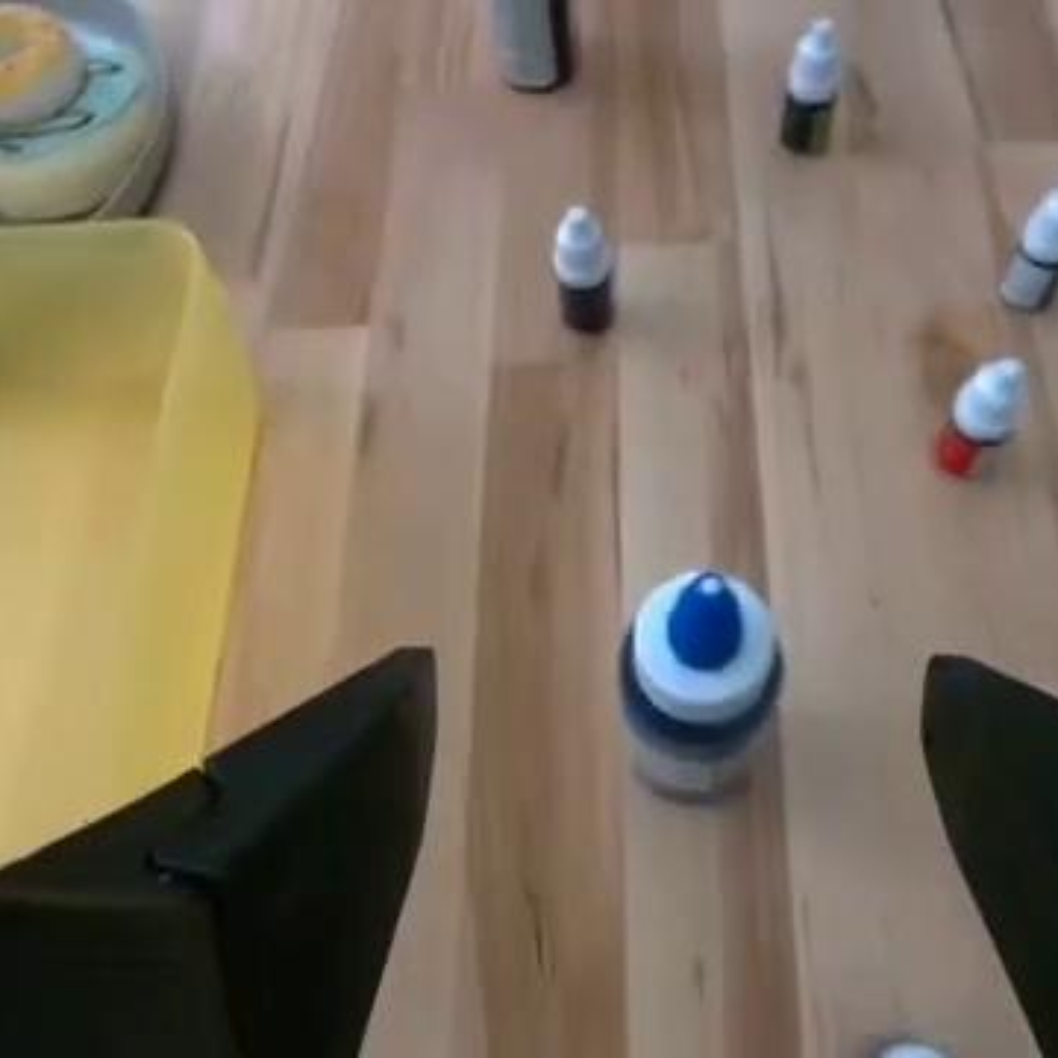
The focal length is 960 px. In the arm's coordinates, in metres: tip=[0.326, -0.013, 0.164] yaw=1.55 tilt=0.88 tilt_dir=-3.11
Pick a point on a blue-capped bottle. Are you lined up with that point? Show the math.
Blue-capped bottle: pixel (695, 683)
Going straight down, the gripper lands at: (697, 921)
Error right in the image ≈ 0.000 m
Error up in the image ≈ 0.027 m
Image right, in the arm's axes = (cos(yaw), sin(yaw)) = (cos(1.55), sin(1.55)) = (0.021, 1.000)
Image up, in the arm's axes = (-sin(yaw), cos(yaw)) = (-1.000, 0.021)
Move = error right × image right + error up × image up = 0.000 × (0.021, 1.000) + 0.027 × (-1.000, 0.021) = (-0.027, 0.001) m
Target = tip + move = (0.326, -0.013) + (-0.027, 0.001) = (0.299, -0.012) m
Distance to move = √((-0.027)² + 0.001²) = 0.027 m
Lined up (within 0.02 m)? 0.027 ≥ 0.02, so no
